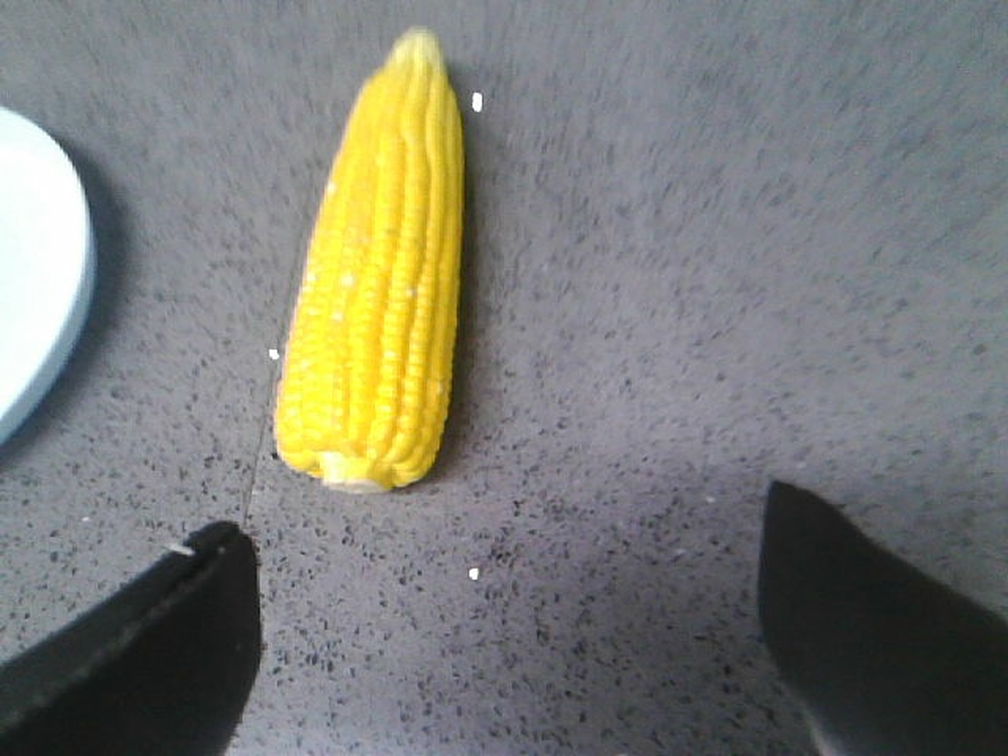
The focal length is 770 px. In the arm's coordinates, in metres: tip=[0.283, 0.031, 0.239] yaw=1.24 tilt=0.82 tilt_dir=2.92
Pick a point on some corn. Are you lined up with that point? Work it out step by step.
Corn: at (366, 385)
Spot straight below the gripper: (571, 657)
Error right in the image ~ -0.051 m
Error up in the image ~ 0.069 m
Image right, in the arm's axes = (cos(yaw), sin(yaw)) = (cos(1.24), sin(1.24)) = (0.325, 0.946)
Image up, in the arm's axes = (-sin(yaw), cos(yaw)) = (-0.946, 0.325)
Move = error right * image right + error up * image up = -0.051 * (0.325, 0.946) + 0.069 * (-0.946, 0.325) = (-0.082, -0.026) m
Goal = tip + move = (0.283, 0.031) + (-0.082, -0.026) = (0.201, 0.005) m
Length of the move = sqrt((-0.082)**2 + (-0.026)**2) = 0.086 m
Lined up (within 0.02 m)? 0.086 >= 0.02, so no
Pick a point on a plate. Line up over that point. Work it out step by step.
Plate: at (48, 255)
Spot straight below the gripper: (571, 657)
Error right in the image ~ -0.187 m
Error up in the image ~ 0.145 m
Image right, in the arm's axes = (cos(yaw), sin(yaw)) = (cos(1.24), sin(1.24)) = (0.325, 0.946)
Image up, in the arm's axes = (-sin(yaw), cos(yaw)) = (-0.946, 0.325)
Move = error right * image right + error up * image up = -0.187 * (0.325, 0.946) + 0.145 * (-0.946, 0.325) = (-0.198, -0.130) m
Goal = tip + move = (0.283, 0.031) + (-0.198, -0.130) = (0.085, -0.099) m
Length of the move = sqrt((-0.198)**2 + (-0.130)**2) = 0.237 m
Lined up before moving (within 0.02 m)? 0.237 >= 0.02, so no
